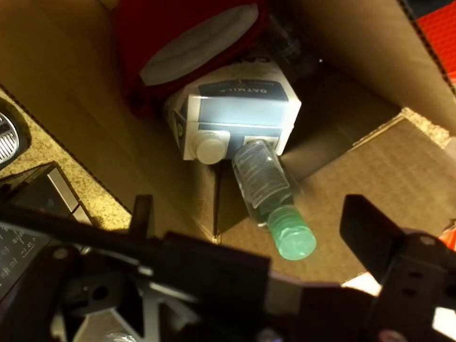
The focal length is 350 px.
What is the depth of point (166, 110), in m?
0.338
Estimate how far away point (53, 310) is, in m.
0.086
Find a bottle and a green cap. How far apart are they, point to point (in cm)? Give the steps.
Bottle: pixel (261, 178), depth: about 25.0 cm
Green cap: pixel (291, 232), depth: about 20.6 cm
Gap across the image: about 3.1 cm
Depth gap = 25.0 - 20.6 = 4.4 cm
Distance = sqrt(gap across the image^2 + depth gap^2) = sqrt(3.1^2 + 4.4^2) = 5.4 cm
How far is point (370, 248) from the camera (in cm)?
13.6
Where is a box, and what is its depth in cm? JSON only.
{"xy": [40, 42], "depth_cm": 24.5}
